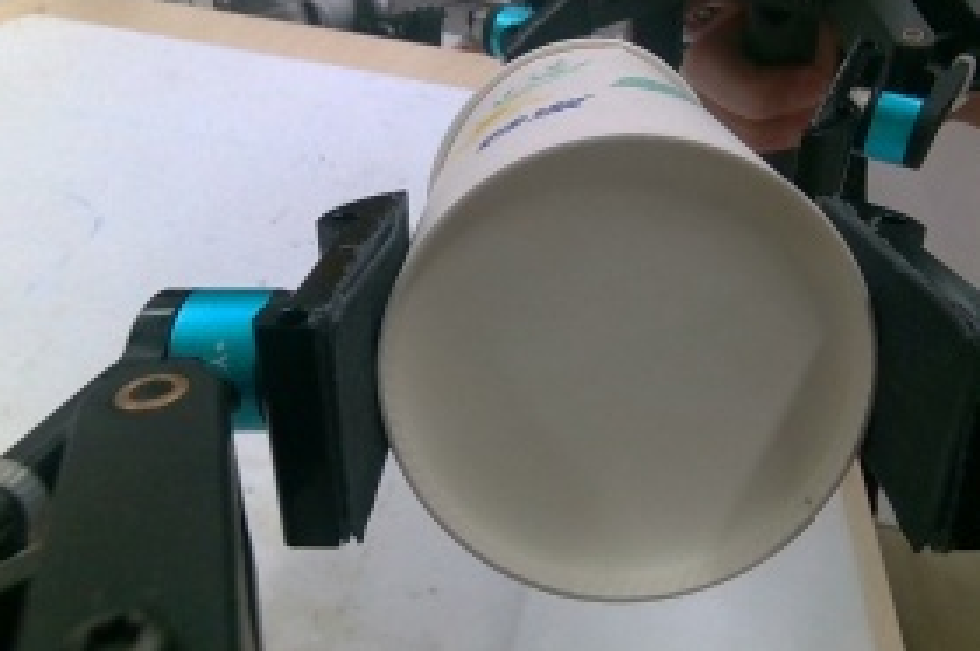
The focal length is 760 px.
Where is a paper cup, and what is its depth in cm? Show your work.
Location: (628, 355)
Endpoints: (443, 520), (772, 171)
Apparent span = √((772 - 443)² + (520 - 171)²) = 480 px
Actual span ≈ 5.2 cm
Distance = focal length × actual span / apparent span = 760 × 5.2 / 480 = 8.2 cm
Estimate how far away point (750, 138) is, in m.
0.26
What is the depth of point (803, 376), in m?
0.08
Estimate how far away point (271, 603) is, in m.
0.20
